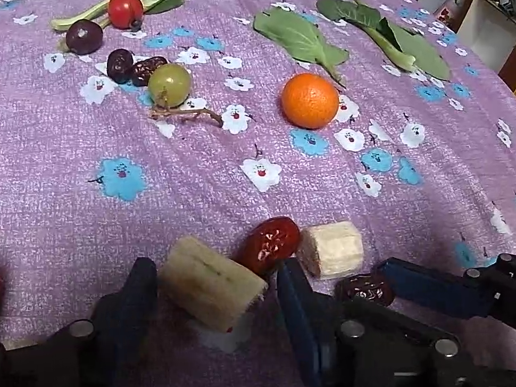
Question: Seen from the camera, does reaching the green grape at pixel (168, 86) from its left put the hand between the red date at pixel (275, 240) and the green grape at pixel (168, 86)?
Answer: no

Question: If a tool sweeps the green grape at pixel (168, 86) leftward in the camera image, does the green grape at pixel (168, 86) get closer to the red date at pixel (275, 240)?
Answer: no

